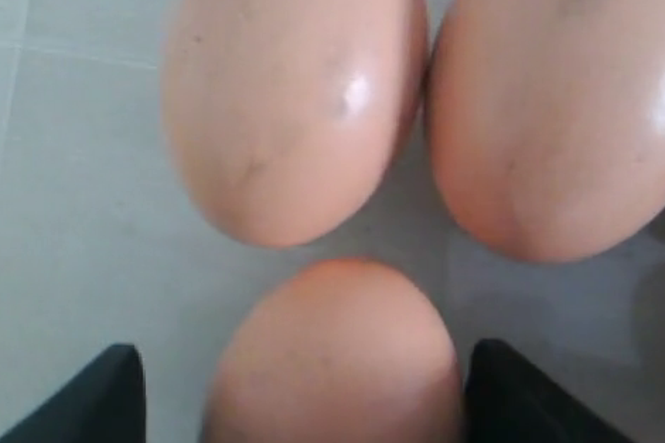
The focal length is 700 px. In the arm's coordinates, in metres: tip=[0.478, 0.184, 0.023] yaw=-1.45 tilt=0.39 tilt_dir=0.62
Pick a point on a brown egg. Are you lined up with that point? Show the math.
Brown egg: at (333, 435)
Where the gripper would land: (310, 392)
Gap right in the image ≈ 0.007 m
Gap up in the image ≈ 0.001 m
Image right, in the arm's axes = (cos(yaw), sin(yaw)) = (cos(-1.45), sin(-1.45)) = (0.121, -0.993)
Image up, in the arm's axes = (-sin(yaw), cos(yaw)) = (0.993, 0.121)
Move = gap right × image right + gap up × image up = 0.007 × (0.121, -0.993) + 0.001 × (0.993, 0.121) = (0.002, -0.007) m
New position = tip + move = (0.478, 0.184) + (0.002, -0.007) = (0.480, 0.177) m
Distance to move = √(0.002² + (-0.007)²) = 0.007 m
Lined up (within 0.02 m)? 0.007 < 0.02, so yes
